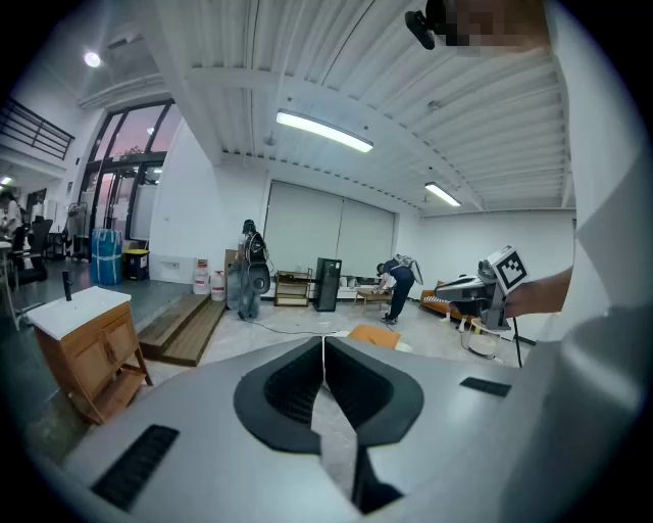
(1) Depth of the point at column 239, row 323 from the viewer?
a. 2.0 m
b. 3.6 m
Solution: a
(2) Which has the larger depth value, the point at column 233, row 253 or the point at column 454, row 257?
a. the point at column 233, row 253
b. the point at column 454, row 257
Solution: b
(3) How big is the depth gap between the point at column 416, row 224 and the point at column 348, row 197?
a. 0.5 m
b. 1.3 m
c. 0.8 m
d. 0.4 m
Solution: c
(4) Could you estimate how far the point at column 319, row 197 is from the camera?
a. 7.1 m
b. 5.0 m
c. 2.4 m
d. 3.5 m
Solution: d
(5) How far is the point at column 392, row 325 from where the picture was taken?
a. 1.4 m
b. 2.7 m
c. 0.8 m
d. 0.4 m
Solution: b
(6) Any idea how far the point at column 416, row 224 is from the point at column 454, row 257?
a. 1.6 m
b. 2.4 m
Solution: a
